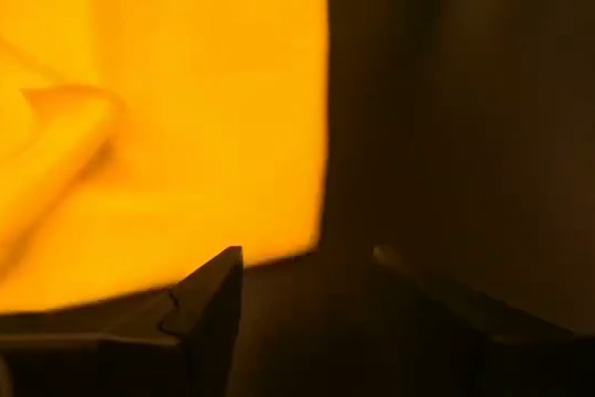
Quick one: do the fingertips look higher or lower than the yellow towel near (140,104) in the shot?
In the shot, the fingertips appear lower than the yellow towel near (140,104).
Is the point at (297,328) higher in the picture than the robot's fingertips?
No.
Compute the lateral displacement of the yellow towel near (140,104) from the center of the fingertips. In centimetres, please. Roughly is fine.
Roughly 10 centimetres to the left for the yellow towel near (140,104).
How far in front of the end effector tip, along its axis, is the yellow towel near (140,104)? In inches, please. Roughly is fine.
Still 5 inches.
